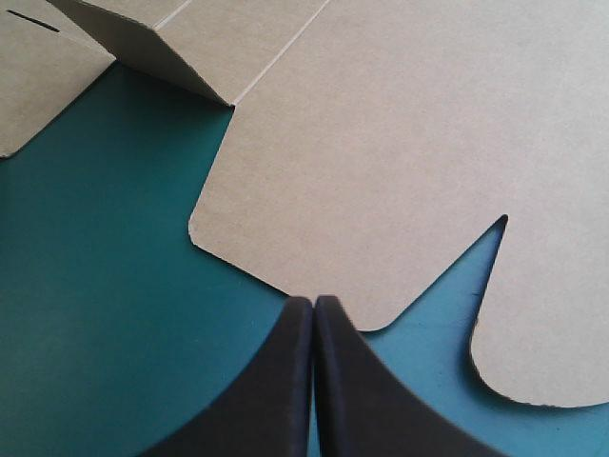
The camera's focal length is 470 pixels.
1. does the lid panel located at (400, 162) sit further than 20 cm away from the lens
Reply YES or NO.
YES
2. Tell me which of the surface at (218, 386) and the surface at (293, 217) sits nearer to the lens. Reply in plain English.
The surface at (218, 386) is closest.
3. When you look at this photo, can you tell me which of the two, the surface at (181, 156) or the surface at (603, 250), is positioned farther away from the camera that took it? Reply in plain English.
The surface at (181, 156) sits farther back.
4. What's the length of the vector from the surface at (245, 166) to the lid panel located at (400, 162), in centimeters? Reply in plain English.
Straight line: 9.1 cm.
